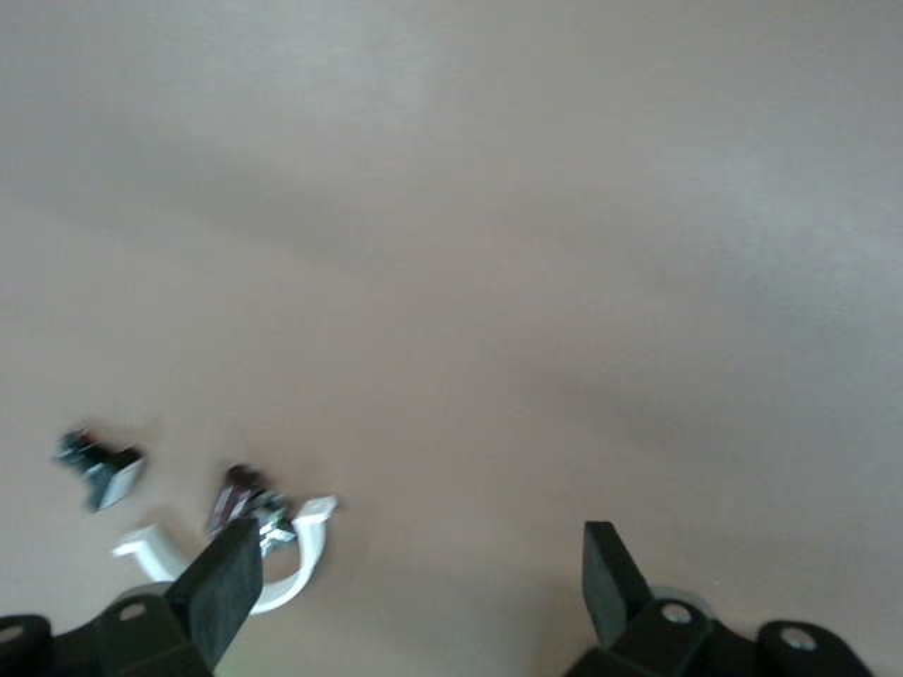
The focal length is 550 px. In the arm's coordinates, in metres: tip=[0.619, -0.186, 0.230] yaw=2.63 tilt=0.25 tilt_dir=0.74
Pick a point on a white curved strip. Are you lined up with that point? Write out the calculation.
White curved strip: at (158, 556)
Going straight down, the gripper lands at: (467, 324)
Gap right in the picture ≈ -0.274 m
Gap up in the picture ≈ -0.212 m
Picture right, in the arm's axes = (cos(yaw), sin(yaw)) = (cos(2.63), sin(2.63)) = (-0.872, 0.490)
Picture up, in the arm's axes = (-sin(yaw), cos(yaw)) = (-0.490, -0.872)
Move = gap right × picture right + gap up × picture up = -0.274 × (-0.872, 0.490) + (-0.212) × (-0.490, -0.872) = (0.343, 0.051) m
Goal = tip + move = (0.619, -0.186) + (0.343, 0.051) = (0.962, -0.135) m
Distance to move = √(0.343² + 0.051²) = 0.347 m
Lined up (within 0.02 m)? 0.347 ≥ 0.02, so no
